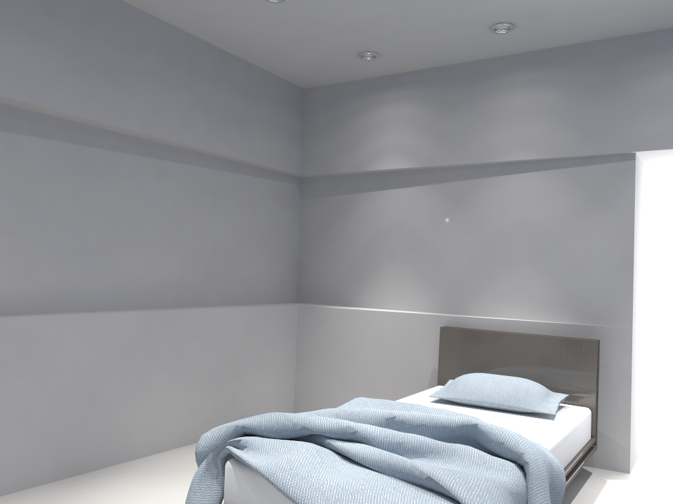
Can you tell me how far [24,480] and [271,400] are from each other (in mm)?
1851

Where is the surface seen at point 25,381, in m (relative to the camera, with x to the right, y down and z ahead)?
(-1.61, 0.67, 3.03)

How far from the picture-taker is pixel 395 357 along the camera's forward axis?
4342 mm

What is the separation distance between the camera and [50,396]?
3129mm

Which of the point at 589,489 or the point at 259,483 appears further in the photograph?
the point at 589,489

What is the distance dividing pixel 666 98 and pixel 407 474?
289 centimetres

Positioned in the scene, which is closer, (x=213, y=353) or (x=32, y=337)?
(x=32, y=337)

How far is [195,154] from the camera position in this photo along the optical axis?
4.11 metres

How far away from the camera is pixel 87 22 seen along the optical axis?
3258 millimetres

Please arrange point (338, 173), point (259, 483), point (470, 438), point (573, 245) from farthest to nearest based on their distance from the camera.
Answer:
point (338, 173) → point (573, 245) → point (470, 438) → point (259, 483)

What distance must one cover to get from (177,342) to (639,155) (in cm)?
322

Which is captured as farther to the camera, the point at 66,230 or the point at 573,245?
the point at 573,245

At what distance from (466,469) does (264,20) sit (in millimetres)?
2867

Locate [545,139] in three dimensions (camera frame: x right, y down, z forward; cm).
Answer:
(141, -76, 393)

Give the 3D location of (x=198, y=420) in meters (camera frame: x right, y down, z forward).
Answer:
(-0.93, 1.14, 3.93)

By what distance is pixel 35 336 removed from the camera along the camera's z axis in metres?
3.06

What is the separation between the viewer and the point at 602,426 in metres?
3.69

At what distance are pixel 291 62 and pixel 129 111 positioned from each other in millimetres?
1386

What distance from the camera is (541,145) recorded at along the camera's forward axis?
12.9ft

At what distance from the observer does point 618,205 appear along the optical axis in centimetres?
371

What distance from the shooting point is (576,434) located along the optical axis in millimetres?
3128

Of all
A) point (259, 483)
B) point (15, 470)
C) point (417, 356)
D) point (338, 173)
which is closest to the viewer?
point (259, 483)

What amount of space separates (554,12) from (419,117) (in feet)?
4.15
